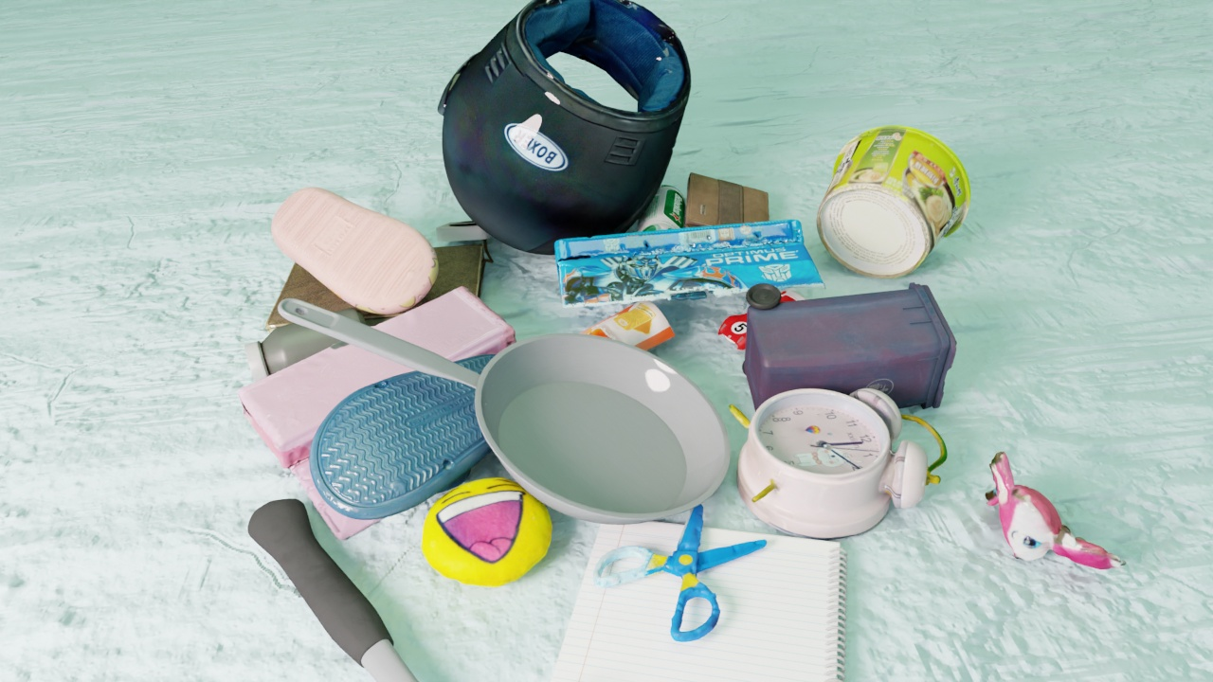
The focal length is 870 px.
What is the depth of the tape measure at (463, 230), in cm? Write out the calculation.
Edges: (437, 237), (488, 234)
Real size across the line of sight ≈ 6.0 cm
Apparent size = √((488 - 437)² + (237 - 234)²) = 51 px
Distance from the camera = focal length × real size / apparent size = 870 × 6.0 / 51 = 102.4 cm
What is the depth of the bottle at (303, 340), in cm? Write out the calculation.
Edges: (248, 364), (361, 316)
Real size across the line of sight ≈ 11.5 cm
Apparent size = √((361 - 248)² + (364 - 316)²) = 123 px
Distance from the camera = focal length × real size / apparent size = 870 × 11.5 / 123 = 81.3 cm
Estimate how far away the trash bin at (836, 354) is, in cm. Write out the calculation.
Edges: (746, 346), (955, 346)
Real size across the line of sight ≈ 17.8 cm
Apparent size = 955 - 746 = 209 px
Distance from the camera = focal length × real size / apparent size = 870 × 17.8 / 209 = 74.1 cm
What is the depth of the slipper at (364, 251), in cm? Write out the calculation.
Edges: (275, 213), (429, 290)
Real size across the line of sight ≈ 17.1 cm
Apparent size = √((429 - 275)² + (290 - 213)²) = 172 px
Distance from the camera = focal length × real size / apparent size = 870 × 17.1 / 172 = 86.5 cm
